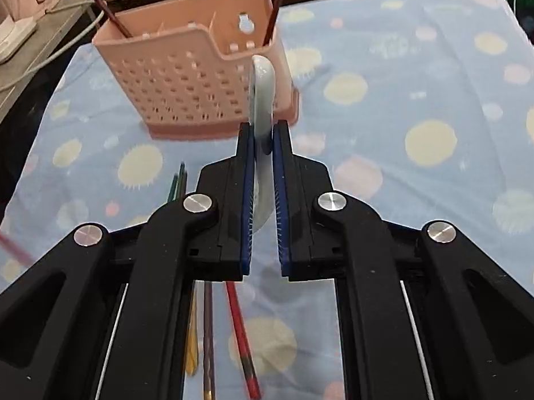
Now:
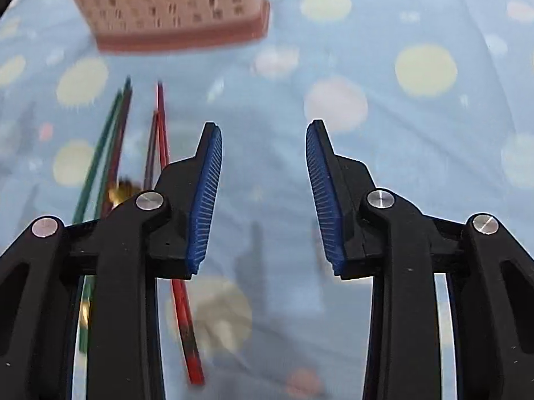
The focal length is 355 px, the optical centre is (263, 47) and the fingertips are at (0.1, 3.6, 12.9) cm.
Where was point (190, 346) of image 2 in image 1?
[249, 370]
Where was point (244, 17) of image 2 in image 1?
[278, 109]
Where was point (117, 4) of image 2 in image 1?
[168, 102]
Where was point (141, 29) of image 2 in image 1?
[190, 121]
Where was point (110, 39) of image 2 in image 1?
[162, 128]
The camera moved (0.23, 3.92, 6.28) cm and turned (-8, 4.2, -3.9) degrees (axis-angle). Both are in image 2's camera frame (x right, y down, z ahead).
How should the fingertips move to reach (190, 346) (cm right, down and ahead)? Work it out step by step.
Same point in image 1: (249, 370)
Lens distortion: too large to triangulate
Depth ~ 14.5 cm
Right of the camera ~ -4.2 cm
Down from the camera ~ 17.2 cm
From the fingertips = (right, down, depth) - fingertips = (-4.2, 17.2, 14.5) - (0.1, 3.6, 12.9) = (-4.3, 13.6, 1.6) cm
Between the fingers? no
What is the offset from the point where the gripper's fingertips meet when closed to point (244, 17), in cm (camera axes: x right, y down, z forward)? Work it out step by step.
Same point in image 1: (278, 109)
Lens distortion: small
Without the rotation = (278, 109) rotated by (8, -4.2, 3.9) degrees = (249, 59)
Disparity in y = 59 - 17 = 42 px
Pixels from centre = 59 - 47 = 12 px
Depth = (focal length * move down - pixels from centre * move ahead) / disparity = (355 * 3.92 - 12 * 6.28) / 42 = (1391.6 - 75.36) / 42 = 1316.24 / 42 = 31.3 cm
Right of the camera = (x - centre x) * depth / focal length = (244 - 263) * 31.3 / 355 = -1.7 cm
Down from the camera = (y - centre y) * depth / focal length = (17 - 47) * 31.3 / 355 = -2.6 cm
From the fingertips = (right, down, depth) - fingertips = (-1.7, -2.6, 31.3) - (0.1, 3.6, 12.9) = (-1.8, -6.2, 18.4) cm
Between the fingers? no
